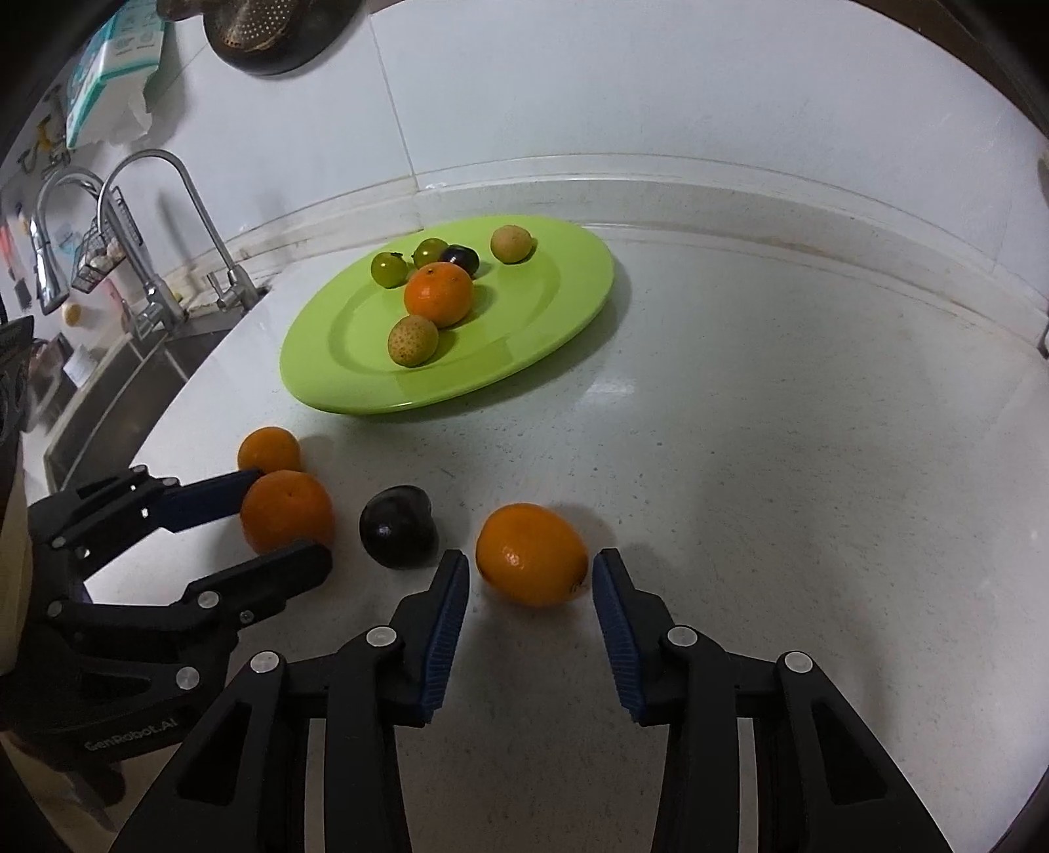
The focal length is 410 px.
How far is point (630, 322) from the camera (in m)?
0.208
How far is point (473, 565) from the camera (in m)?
0.138
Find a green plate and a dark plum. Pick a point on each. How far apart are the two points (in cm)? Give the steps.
Green plate: pixel (558, 315), depth ≈ 19.4 cm
Dark plum: pixel (396, 525), depth ≈ 12.6 cm
Gap in the image plane ≈ 10.9 cm
Depth gap = 19.4 − 12.6 = 6.8 cm
Distance = √(gap in the image plane² + depth gap²) = √(10.9² + 6.8²) = 12.8 cm
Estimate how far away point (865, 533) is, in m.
0.116
